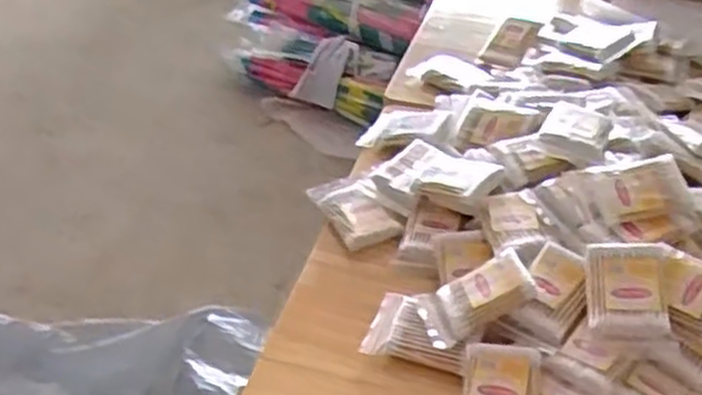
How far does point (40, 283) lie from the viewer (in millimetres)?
1379

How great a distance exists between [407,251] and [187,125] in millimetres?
1075

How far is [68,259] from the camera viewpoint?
4.690 ft

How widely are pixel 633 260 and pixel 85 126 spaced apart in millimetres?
1305

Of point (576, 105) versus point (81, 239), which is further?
point (81, 239)

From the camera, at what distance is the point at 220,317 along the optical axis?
3.421 feet

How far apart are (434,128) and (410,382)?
0.30 metres

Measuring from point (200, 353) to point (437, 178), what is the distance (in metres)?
0.49

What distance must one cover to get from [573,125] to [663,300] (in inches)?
7.65

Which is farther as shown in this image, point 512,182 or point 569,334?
point 512,182

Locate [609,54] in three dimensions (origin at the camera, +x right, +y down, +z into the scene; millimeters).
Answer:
(281, -155, 855)

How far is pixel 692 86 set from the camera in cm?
83.4

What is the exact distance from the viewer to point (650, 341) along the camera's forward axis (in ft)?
1.81

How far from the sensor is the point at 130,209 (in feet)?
5.03

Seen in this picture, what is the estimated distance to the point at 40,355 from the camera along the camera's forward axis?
114.9 cm

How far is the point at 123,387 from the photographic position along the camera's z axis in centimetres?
109.7

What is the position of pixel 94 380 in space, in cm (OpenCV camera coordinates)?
(-35.9, 25.6, 111.5)

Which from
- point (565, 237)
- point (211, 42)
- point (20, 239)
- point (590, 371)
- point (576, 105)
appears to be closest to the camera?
point (590, 371)

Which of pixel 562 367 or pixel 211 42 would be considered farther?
pixel 211 42

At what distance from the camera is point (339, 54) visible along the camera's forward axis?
168.6 cm

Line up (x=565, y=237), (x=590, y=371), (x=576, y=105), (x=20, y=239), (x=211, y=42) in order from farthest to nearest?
1. (x=211, y=42)
2. (x=20, y=239)
3. (x=576, y=105)
4. (x=565, y=237)
5. (x=590, y=371)

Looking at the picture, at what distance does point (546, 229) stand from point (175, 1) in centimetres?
142.7

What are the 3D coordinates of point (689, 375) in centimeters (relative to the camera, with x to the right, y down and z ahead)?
(23.7, 12.5, 55.1)
